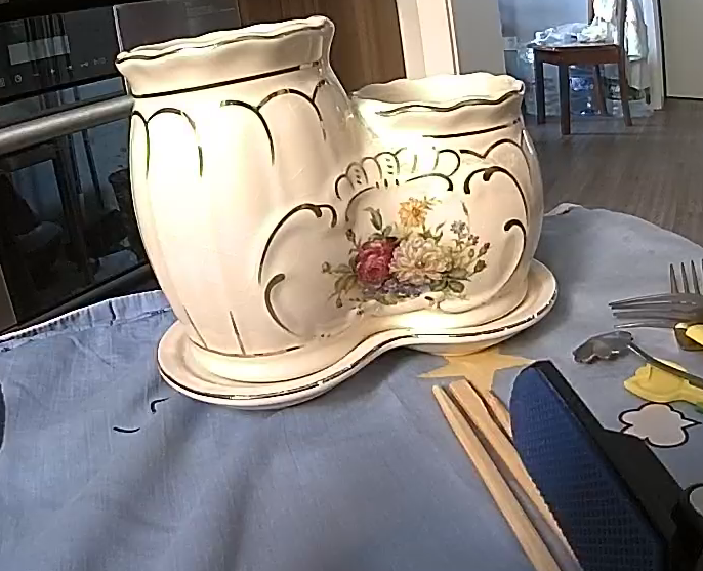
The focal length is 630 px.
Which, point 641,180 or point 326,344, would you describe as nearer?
point 326,344

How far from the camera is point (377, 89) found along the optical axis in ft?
0.95

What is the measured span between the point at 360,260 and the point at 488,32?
3.685 feet

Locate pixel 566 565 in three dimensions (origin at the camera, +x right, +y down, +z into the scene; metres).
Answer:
(0.066, 0.085, 0.170)

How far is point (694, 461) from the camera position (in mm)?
199

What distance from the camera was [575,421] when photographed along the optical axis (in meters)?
0.10

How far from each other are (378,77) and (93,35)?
598mm

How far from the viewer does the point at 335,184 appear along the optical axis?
22.2cm

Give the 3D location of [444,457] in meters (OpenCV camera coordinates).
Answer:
(0.035, 0.063, 0.225)

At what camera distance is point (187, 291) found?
0.23 meters

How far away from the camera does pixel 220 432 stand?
24.7 cm

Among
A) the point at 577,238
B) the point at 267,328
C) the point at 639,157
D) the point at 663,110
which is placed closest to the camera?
the point at 267,328

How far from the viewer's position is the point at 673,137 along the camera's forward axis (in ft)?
8.76

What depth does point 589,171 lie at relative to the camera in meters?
2.34

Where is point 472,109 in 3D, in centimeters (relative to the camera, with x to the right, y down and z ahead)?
(4.7, -6.5, 23.1)

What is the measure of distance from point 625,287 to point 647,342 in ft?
0.19

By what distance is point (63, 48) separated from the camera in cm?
54.4

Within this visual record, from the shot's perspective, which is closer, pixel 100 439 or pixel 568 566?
pixel 568 566

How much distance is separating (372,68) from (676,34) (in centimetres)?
309.4

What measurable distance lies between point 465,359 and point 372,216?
9.0cm

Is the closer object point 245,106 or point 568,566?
point 568,566

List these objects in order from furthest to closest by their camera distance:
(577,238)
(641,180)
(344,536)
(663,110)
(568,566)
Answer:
(663,110)
(641,180)
(577,238)
(344,536)
(568,566)

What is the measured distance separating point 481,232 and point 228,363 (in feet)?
0.37
